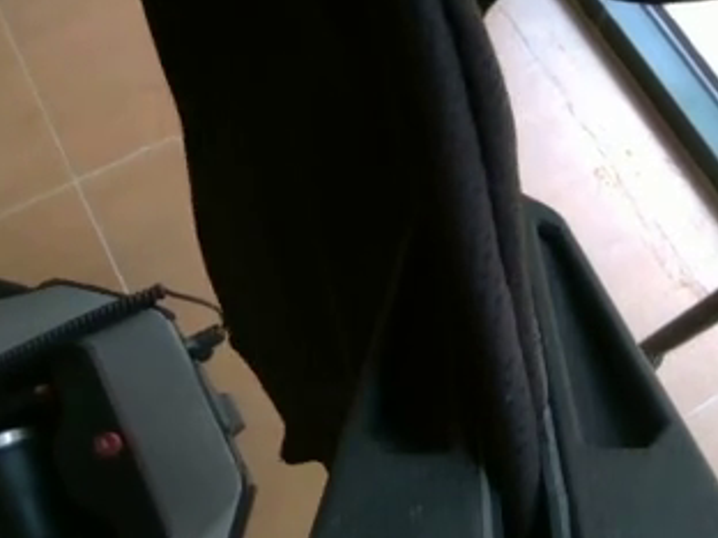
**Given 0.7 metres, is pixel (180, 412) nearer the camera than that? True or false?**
false

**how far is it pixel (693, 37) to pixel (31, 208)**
About 1.16 metres, straight-line.

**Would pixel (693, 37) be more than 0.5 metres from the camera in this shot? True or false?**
true

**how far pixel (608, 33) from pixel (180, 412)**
Straight line: 0.94 metres.

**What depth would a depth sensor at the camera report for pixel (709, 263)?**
Around 1.15 metres.

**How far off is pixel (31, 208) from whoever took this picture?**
1.27 metres.

